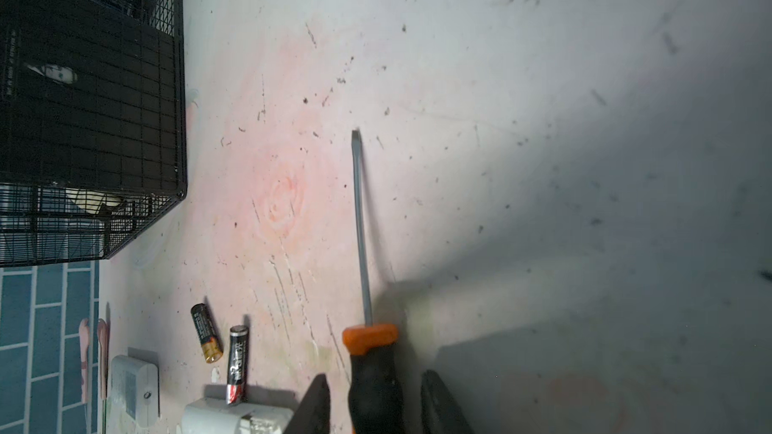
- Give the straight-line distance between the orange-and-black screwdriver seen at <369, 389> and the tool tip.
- About 2 millimetres straight-line.
